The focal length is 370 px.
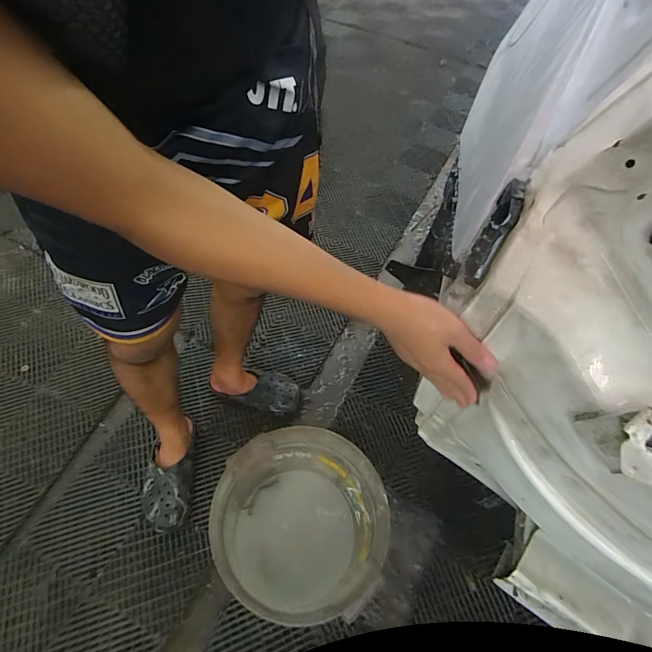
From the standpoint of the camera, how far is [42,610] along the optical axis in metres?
0.750

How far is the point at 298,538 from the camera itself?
836 millimetres

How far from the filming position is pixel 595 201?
0.963ft

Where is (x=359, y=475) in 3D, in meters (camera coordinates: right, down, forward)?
(0.068, 0.300, 0.753)

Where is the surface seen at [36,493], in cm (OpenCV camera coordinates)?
(-67.9, 39.2, 87.8)

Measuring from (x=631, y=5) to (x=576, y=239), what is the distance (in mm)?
220

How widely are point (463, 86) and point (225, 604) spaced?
8.023 feet

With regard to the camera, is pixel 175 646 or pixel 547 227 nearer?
pixel 547 227

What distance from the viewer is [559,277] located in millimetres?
314

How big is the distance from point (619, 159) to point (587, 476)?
26.7 cm

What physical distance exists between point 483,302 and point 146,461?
0.899 m

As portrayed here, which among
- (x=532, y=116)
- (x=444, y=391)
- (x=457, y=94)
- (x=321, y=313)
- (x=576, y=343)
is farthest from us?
(x=457, y=94)

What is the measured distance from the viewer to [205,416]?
1014 mm

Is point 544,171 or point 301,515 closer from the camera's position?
point 544,171

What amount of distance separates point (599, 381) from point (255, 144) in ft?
1.329

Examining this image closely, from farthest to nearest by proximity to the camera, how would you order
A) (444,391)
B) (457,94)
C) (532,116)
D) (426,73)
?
(426,73) > (457,94) > (444,391) > (532,116)

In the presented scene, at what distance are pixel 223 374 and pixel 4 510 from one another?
0.561 metres

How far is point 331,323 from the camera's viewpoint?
3.992 ft

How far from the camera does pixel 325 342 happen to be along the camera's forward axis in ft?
3.866

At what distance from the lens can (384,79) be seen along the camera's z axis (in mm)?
2260

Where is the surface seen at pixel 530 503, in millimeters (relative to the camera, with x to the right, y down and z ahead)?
(219, 190, 401)

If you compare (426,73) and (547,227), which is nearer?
(547,227)

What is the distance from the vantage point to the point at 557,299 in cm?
31.7
